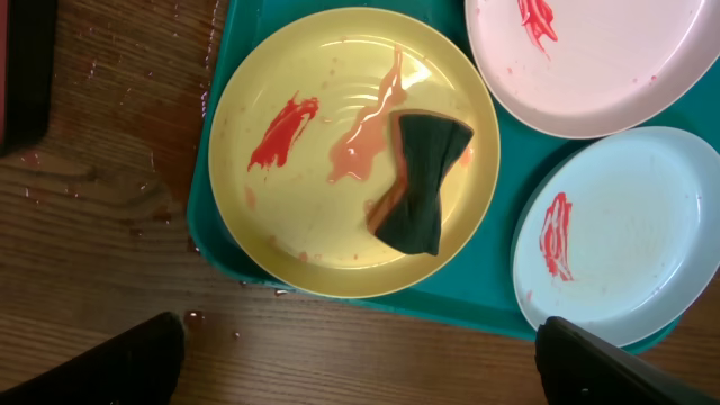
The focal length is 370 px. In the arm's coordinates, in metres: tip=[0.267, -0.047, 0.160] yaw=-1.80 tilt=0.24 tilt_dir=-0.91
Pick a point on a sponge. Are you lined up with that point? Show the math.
Sponge: pixel (431, 136)
Going straight down, the gripper lands at: (322, 189)
Error right in the picture ≈ 0.066 m
Error up in the picture ≈ 0.037 m
Picture right, in the arm's axes = (cos(yaw), sin(yaw)) = (cos(-1.80), sin(-1.80)) = (-0.227, -0.974)
Picture up, in the arm's axes = (-sin(yaw), cos(yaw)) = (0.974, -0.227)
Move = error right × picture right + error up × picture up = 0.066 × (-0.227, -0.974) + 0.037 × (0.974, -0.227) = (0.021, -0.073) m
New position = tip + move = (0.267, -0.047) + (0.021, -0.073) = (0.288, -0.120) m
Distance to move = √(0.021² + (-0.073)²) = 0.076 m
Lined up (within 0.02 m)? 0.076 ≥ 0.02, so no
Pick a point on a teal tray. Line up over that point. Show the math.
Teal tray: pixel (464, 297)
Going straight down, the gripper lands at: (322, 189)
Error right in the picture ≈ 0.115 m
Error up in the picture ≈ -0.095 m
Picture right, in the arm's axes = (cos(yaw), sin(yaw)) = (cos(-1.80), sin(-1.80)) = (-0.227, -0.974)
Picture up, in the arm's axes = (-sin(yaw), cos(yaw)) = (0.974, -0.227)
Move = error right × picture right + error up × picture up = 0.115 × (-0.227, -0.974) + (-0.095) × (0.974, -0.227) = (-0.119, -0.090) m
New position = tip + move = (0.267, -0.047) + (-0.119, -0.090) = (0.148, -0.137) m
Distance to move = √((-0.119)² + (-0.090)²) = 0.149 m
Lined up before the move (within 0.02 m)? 0.149 ≥ 0.02, so no
